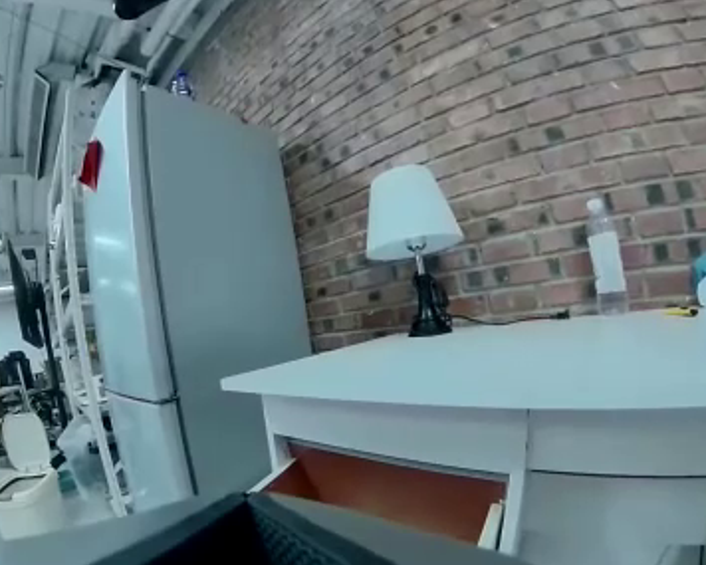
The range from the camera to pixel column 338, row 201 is 0.988 meters.
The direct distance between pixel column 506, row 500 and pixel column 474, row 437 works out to 0.064 meters.
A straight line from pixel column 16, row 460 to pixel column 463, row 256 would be 1.675 meters long.
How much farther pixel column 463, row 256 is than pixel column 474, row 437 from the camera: 0.540 meters.
